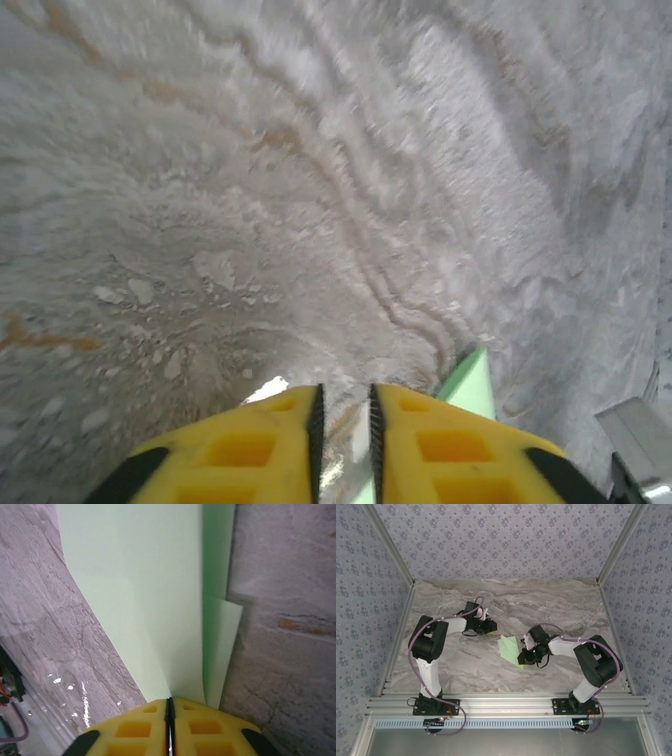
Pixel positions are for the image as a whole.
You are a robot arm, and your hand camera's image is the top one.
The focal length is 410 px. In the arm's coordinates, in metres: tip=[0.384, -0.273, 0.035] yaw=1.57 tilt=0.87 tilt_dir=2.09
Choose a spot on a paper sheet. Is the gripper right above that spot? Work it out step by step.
Paper sheet: at (470, 376)
Going straight down, the gripper lands at: (296, 386)
Offset right in the picture ≈ 0.083 m
Offset up in the picture ≈ -0.018 m, ignoring height (the point only appears above the landing spot because of the viewpoint)
Picture right, in the arm's axes = (cos(yaw), sin(yaw)) = (cos(1.57), sin(1.57)) = (0.001, 1.000)
Picture up, in the arm's axes = (-sin(yaw), cos(yaw)) = (-1.000, 0.001)
Move = offset right · picture right + offset up · picture up = 0.083 · (0.001, 1.000) + (-0.018) · (-1.000, 0.001) = (0.018, 0.083) m
Target = tip + move = (0.384, -0.273) + (0.018, 0.083) = (0.402, -0.190) m
Length of the move = √(0.018² + 0.083²) = 0.085 m
Lined up (within 0.02 m)? 0.085 ≥ 0.02, so no
